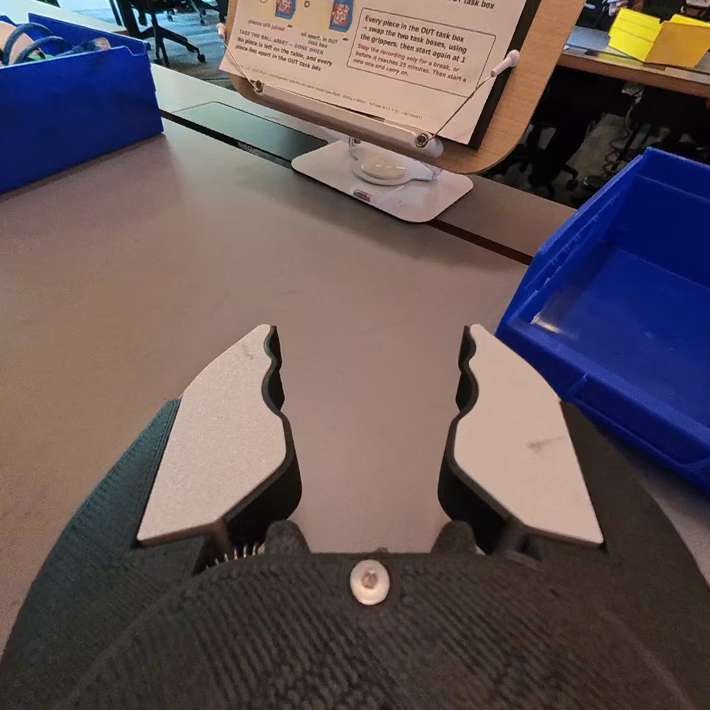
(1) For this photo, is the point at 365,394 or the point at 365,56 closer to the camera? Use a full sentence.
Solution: Measured from the camera, the closer of the point at 365,394 and the point at 365,56 is the point at 365,394.
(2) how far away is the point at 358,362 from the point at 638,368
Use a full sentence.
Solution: A straight line from the point at 638,368 to the point at 358,362 would be 24.1 centimetres long.
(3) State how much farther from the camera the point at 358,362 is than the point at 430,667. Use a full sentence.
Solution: With the point at 430,667 set to zero depth, the point at 358,362 sits at 22.8 centimetres.
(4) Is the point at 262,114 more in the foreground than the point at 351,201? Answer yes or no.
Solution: No
